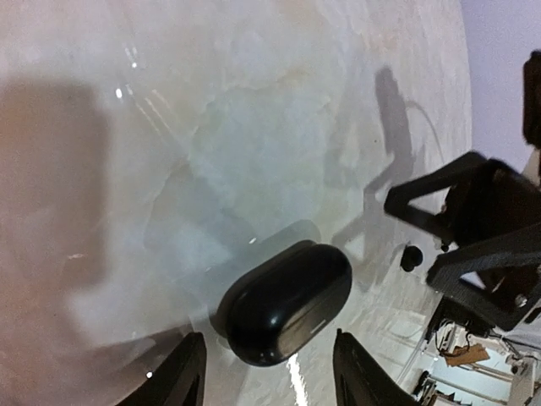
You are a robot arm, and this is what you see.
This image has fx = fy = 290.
| the glossy black oval charging case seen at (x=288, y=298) L-R distance from jaws | right: 0.007 m |
| the glossy black oval charging case forward distance from tips along the approach axis | 0.013 m |
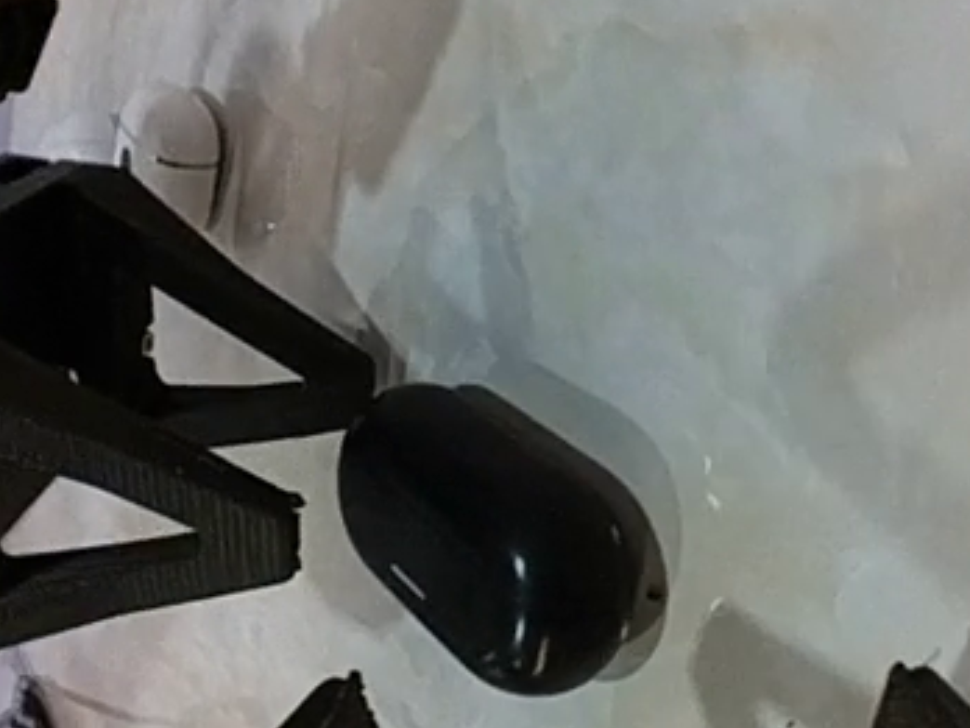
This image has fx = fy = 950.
| the glossy black oval charging case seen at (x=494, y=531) L-R distance from jaws | left: 0.019 m |
| the glossy black oval charging case forward distance from tips along the approach axis | 0.042 m |
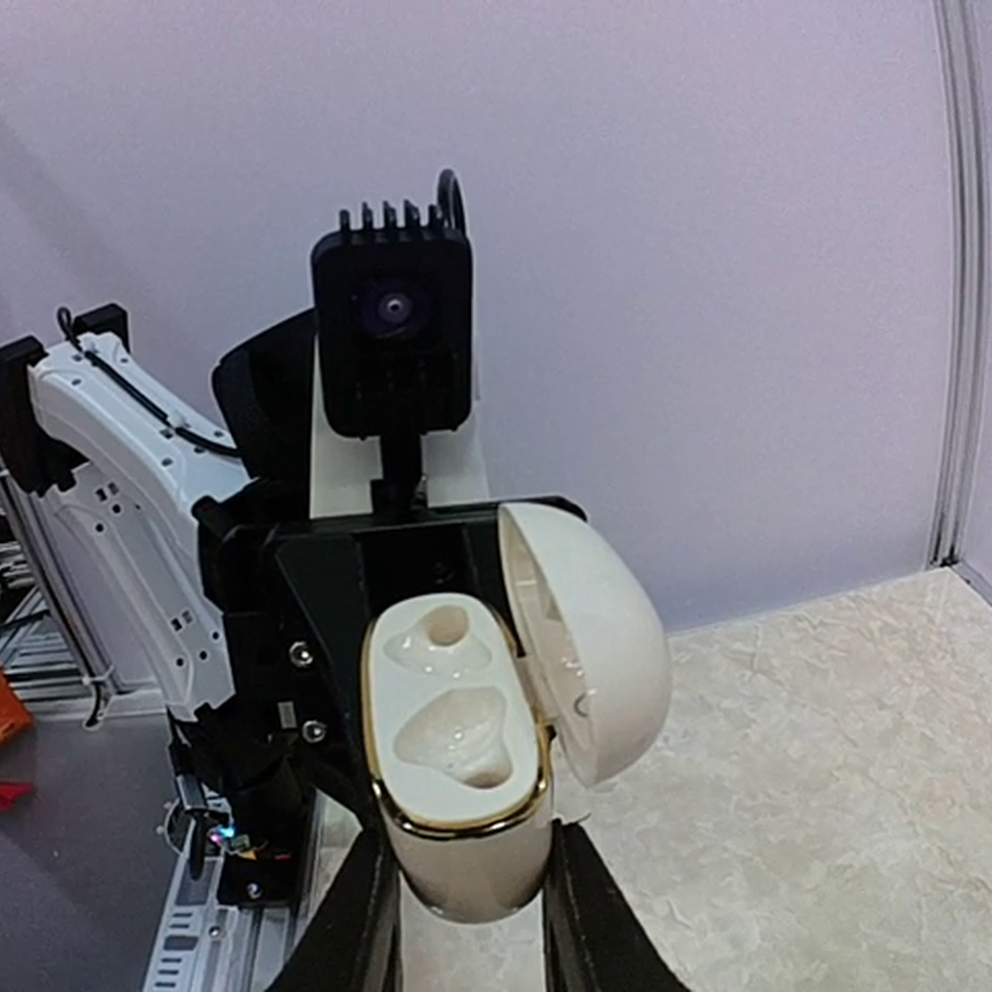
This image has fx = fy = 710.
| the charging case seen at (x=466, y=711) forward distance from tips along the approach axis | 0.005 m |
